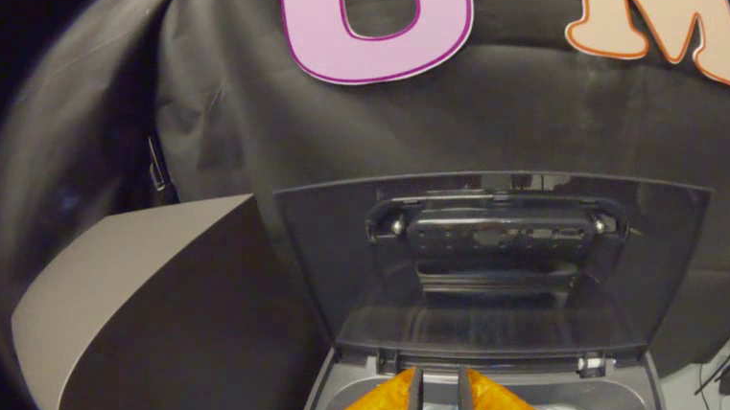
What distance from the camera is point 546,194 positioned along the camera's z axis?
19.3cm

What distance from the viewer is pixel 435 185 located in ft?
0.720

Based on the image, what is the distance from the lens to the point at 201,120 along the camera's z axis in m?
0.497

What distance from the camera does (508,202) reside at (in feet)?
0.673

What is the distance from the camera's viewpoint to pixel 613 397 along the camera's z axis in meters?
0.184

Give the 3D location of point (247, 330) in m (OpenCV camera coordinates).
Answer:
(-0.107, 0.114, 0.237)

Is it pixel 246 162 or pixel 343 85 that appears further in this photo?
pixel 246 162

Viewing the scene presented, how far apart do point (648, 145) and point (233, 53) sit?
2.075ft

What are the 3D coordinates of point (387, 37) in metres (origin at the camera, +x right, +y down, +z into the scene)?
(0.010, -0.242, 0.344)

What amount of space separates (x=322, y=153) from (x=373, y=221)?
25.2cm

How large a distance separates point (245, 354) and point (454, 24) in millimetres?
437

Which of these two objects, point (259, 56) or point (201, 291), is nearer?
point (201, 291)

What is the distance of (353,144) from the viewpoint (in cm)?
44.1

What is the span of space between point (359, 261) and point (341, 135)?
9.44 inches

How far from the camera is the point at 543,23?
0.861 ft

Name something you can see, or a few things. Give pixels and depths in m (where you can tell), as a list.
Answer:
- grey panel [105,285]
- black cloth wall [499,114]: 0.344 m

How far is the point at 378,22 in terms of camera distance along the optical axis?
0.339 m

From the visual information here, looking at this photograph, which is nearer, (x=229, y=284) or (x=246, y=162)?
(x=229, y=284)
